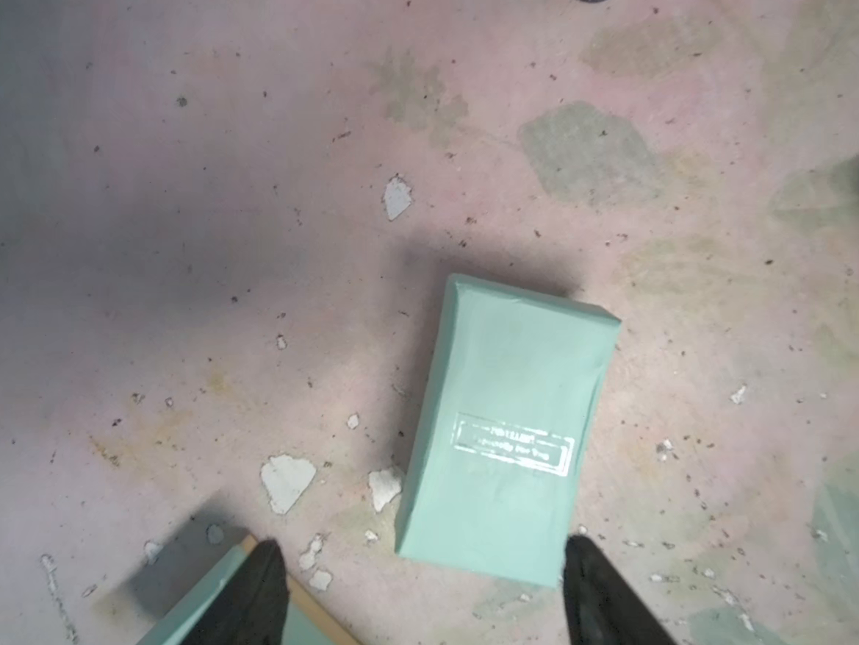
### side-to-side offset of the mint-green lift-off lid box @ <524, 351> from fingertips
29mm right

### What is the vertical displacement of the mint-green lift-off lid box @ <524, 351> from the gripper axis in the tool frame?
4mm up

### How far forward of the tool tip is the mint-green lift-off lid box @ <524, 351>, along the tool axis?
52mm

